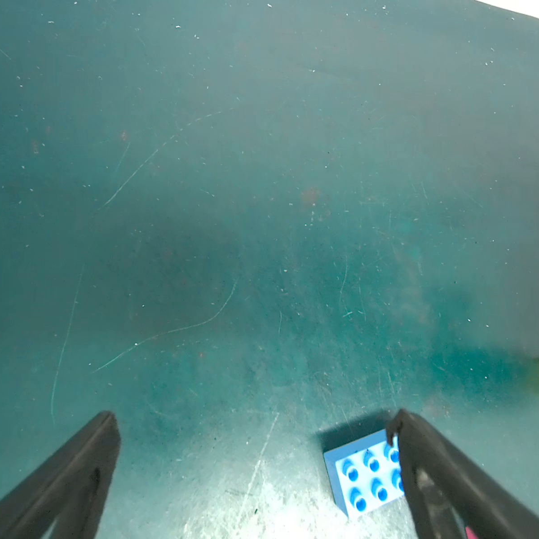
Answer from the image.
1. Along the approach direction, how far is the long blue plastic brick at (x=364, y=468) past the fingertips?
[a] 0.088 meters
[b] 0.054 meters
b
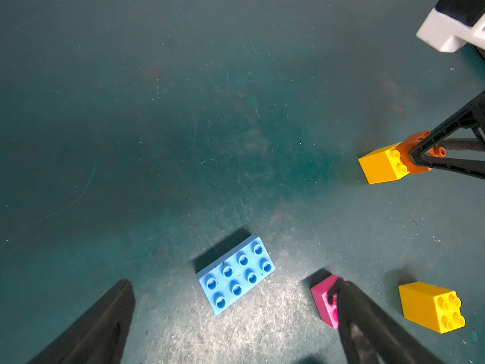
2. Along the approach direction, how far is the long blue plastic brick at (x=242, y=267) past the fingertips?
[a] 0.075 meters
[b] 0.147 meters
a
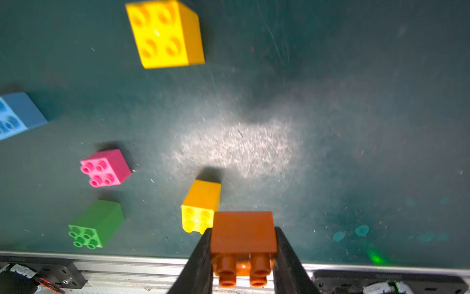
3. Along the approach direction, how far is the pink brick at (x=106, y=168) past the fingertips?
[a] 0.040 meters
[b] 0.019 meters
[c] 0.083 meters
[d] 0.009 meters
c
